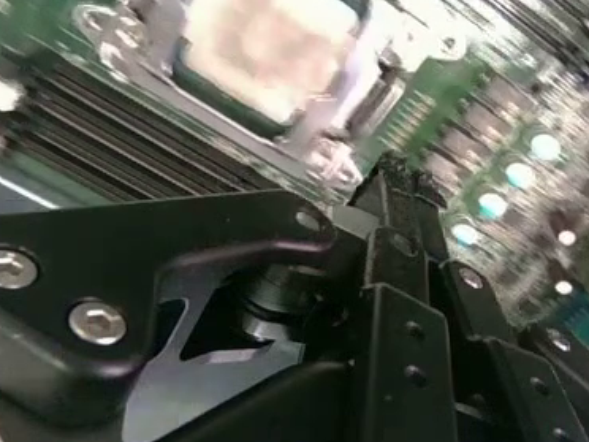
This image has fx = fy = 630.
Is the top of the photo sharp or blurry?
The top of the photo is somewhat blurry, with bright, washed-out patches.
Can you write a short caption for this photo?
A black robotic gripper reaches over a green computer circuit board.
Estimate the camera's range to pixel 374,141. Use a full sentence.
Relative to the camera, pixel 374,141 sits at a depth of 20.9 cm.
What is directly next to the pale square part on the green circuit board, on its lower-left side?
A row of long, dark parallel slots runs along the board there.
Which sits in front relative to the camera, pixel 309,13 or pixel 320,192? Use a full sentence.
Between pixel 309,13 and pixel 320,192, the lens is nearest to pixel 309,13.
